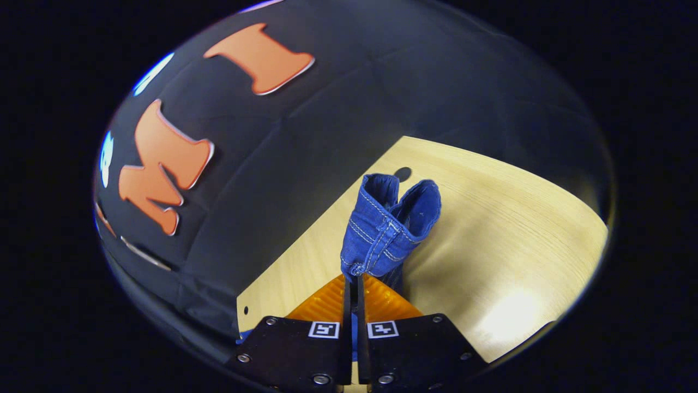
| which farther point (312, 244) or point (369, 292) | point (312, 244) |
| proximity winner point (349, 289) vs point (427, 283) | point (349, 289) |
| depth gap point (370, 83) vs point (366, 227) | 242 mm |
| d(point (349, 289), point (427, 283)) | 190 mm |
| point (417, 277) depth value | 248 mm |
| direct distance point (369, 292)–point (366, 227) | 53 mm |
